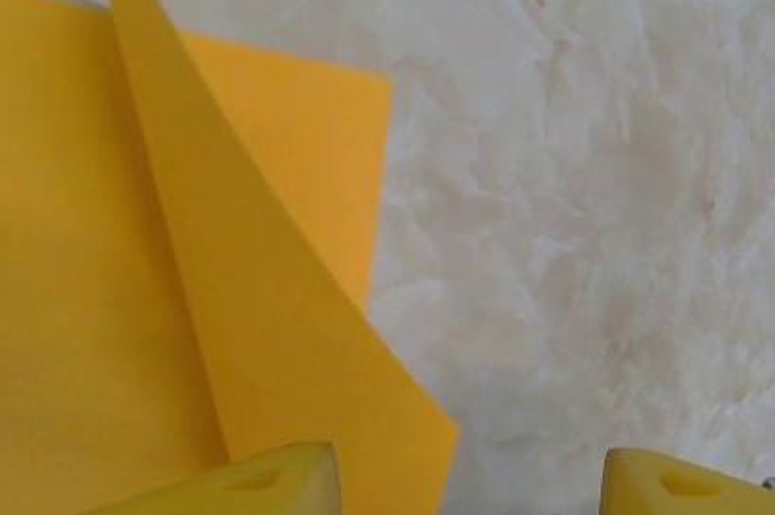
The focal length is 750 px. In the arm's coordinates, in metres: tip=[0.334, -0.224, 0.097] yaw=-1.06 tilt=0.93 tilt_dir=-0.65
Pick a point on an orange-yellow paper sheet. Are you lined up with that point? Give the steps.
Orange-yellow paper sheet: pixel (143, 213)
Spot straight below the gripper: (206, 375)
Offset right in the picture: about 0.000 m
Offset up in the picture: about 0.027 m
Picture right, in the arm's axes = (cos(yaw), sin(yaw)) = (cos(-1.06), sin(-1.06)) = (0.489, -0.872)
Picture up, in the arm's axes = (-sin(yaw), cos(yaw)) = (0.872, 0.489)
Move = offset right * picture right + offset up * picture up = 0.000 * (0.489, -0.872) + 0.027 * (0.872, 0.489) = (0.024, 0.013) m
New position = tip + move = (0.334, -0.224) + (0.024, 0.013) = (0.358, -0.211) m
Length of the move = sqrt(0.024^2 + 0.013^2) = 0.027 m
Lined up (within 0.02 m)? 0.027 >= 0.02, so no
